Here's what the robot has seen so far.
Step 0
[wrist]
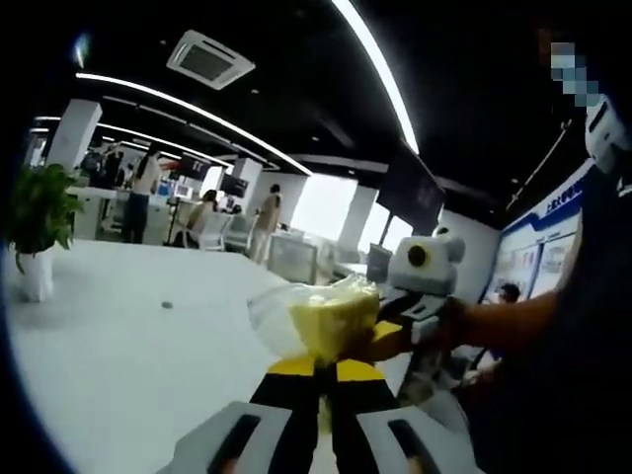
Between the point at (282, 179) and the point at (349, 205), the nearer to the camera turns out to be the point at (349, 205).
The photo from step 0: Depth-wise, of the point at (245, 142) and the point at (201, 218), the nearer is the point at (201, 218).
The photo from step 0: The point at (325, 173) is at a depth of 497 cm.
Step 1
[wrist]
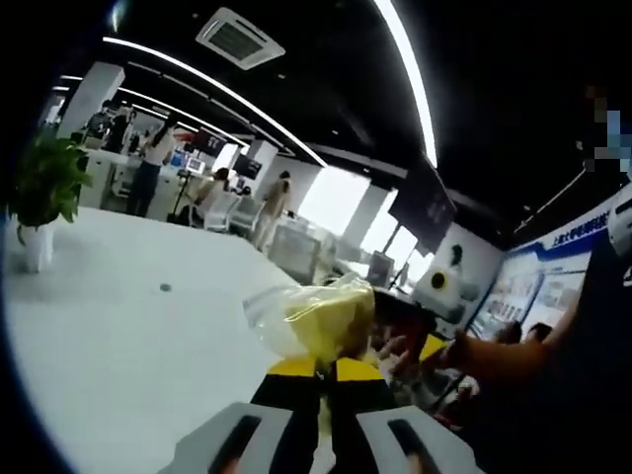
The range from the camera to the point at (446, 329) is 22 cm.
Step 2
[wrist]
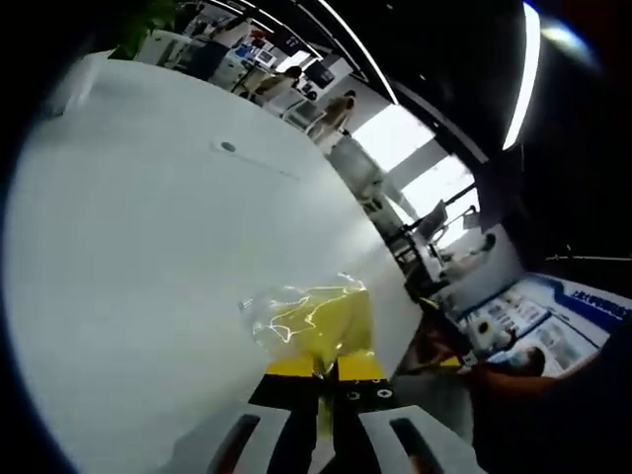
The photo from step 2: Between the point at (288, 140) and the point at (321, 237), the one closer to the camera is the point at (321, 237).
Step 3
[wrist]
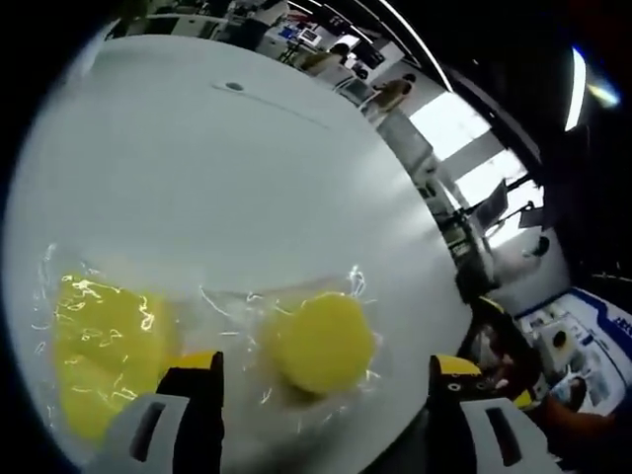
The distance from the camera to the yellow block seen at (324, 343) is 13 cm.
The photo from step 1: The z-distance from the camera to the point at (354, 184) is 473 cm.
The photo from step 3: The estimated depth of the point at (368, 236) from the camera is 31 cm.
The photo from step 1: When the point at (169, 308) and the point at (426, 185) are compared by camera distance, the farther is the point at (426, 185).
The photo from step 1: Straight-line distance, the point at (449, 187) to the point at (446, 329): 346 cm.
